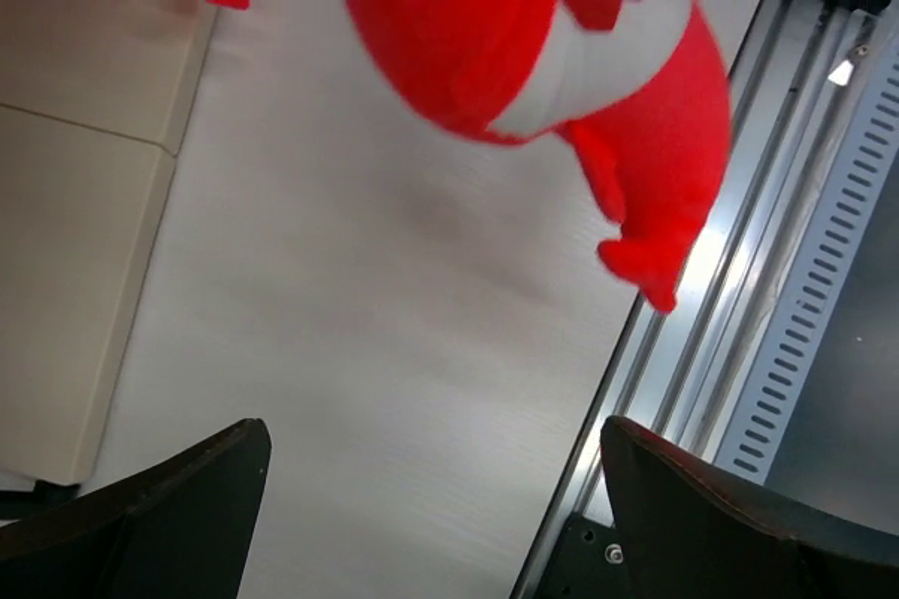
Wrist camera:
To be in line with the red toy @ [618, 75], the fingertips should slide 6.1 centimeters to the right.
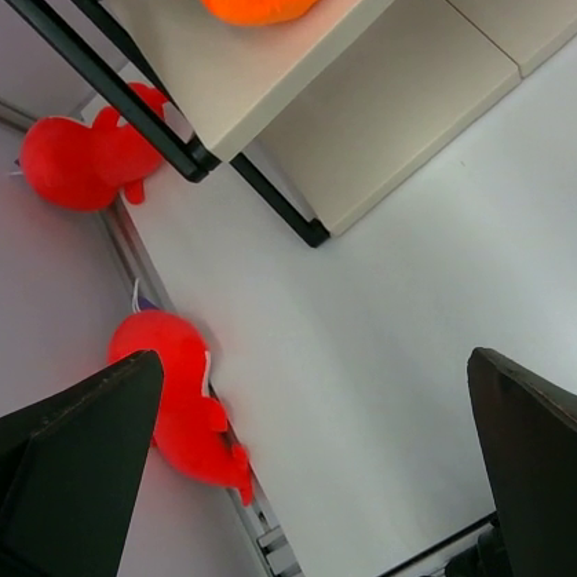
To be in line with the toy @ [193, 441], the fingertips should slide 12.2 centimeters to the left.
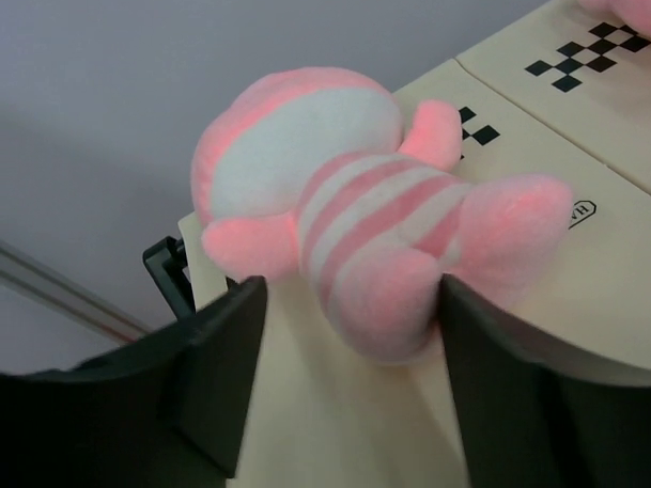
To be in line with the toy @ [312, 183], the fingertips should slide 1.6 centimeters to the left.
